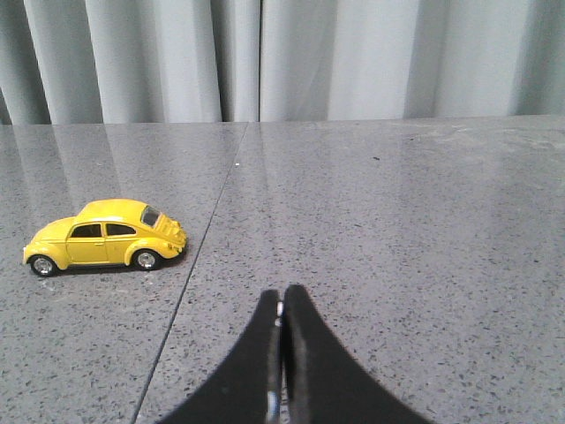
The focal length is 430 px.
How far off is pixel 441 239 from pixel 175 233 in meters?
0.198

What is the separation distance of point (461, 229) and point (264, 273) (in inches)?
6.43

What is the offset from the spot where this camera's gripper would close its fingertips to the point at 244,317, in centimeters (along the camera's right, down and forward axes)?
(-2.3, 3.5, 13.6)

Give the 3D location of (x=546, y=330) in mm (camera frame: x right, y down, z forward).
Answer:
(144, 70, 237)

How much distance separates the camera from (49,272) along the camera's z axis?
298 millimetres

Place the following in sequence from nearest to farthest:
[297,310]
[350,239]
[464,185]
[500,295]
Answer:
[297,310] < [500,295] < [350,239] < [464,185]

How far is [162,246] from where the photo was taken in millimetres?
298

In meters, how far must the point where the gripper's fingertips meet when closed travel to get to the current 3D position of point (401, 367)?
0.125

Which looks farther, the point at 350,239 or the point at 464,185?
the point at 464,185

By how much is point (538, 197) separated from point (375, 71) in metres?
0.343

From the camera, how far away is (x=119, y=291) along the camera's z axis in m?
0.281

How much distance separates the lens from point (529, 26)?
626mm

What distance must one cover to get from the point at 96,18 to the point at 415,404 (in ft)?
2.138

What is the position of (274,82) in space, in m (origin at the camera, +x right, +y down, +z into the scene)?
(-0.008, -0.182, 0.666)

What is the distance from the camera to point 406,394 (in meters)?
0.201

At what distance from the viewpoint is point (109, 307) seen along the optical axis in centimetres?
26.5

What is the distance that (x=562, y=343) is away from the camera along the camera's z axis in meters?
0.228

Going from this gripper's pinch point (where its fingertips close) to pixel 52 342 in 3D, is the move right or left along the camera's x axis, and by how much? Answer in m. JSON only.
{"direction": "left", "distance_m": 0.126}

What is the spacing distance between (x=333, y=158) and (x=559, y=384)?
34.2cm

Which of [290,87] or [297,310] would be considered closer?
[297,310]

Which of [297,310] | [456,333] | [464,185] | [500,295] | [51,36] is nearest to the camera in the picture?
[297,310]

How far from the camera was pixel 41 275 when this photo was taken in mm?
297

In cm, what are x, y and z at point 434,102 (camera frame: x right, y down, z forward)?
(24.7, -15.7, 69.7)

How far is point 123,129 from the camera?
657 mm

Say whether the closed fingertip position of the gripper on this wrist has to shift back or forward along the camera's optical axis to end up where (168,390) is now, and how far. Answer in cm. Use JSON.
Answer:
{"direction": "forward", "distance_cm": 9.0}

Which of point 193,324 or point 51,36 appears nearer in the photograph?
point 193,324

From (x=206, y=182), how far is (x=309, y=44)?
32.0cm
